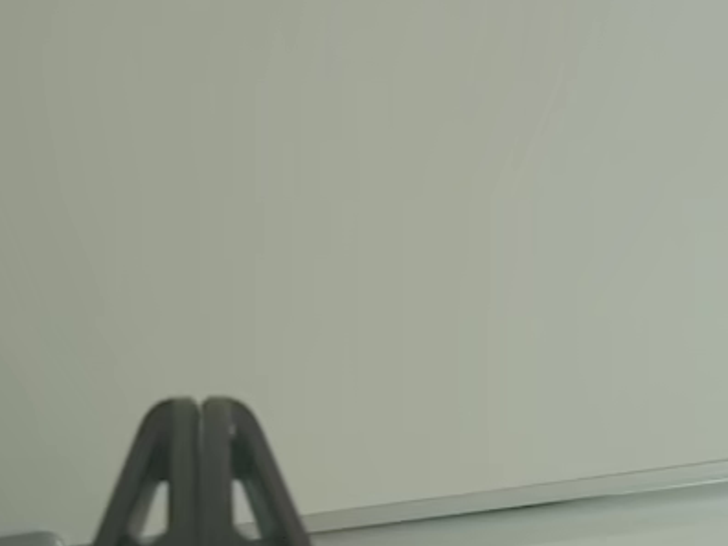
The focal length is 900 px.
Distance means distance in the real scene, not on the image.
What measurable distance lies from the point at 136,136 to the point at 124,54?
6.3 cm

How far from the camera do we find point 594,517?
0.91 m

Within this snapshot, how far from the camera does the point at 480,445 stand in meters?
0.86

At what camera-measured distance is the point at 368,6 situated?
66.4cm

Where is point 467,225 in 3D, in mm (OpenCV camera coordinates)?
(82, -37, 751)

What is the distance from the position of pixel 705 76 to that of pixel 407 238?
0.24 meters

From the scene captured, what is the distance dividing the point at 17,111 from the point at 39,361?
228 millimetres

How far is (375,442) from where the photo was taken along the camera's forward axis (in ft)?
2.77

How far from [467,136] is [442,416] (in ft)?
0.87

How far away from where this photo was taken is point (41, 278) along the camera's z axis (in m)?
0.73

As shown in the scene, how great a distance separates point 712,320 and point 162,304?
1.542 ft

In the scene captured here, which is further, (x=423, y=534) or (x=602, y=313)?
(x=423, y=534)

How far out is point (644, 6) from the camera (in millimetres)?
688

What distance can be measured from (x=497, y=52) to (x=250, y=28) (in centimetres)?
17.9

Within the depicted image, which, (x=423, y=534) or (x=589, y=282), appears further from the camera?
(x=423, y=534)

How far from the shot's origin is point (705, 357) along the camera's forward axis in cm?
83.7

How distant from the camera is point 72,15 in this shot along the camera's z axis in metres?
0.64

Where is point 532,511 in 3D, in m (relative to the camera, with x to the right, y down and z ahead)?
(0.167, 0.239, 0.907)

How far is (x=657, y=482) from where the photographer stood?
89.9cm

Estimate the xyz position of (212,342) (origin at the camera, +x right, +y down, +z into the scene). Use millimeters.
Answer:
(-131, 61, 776)
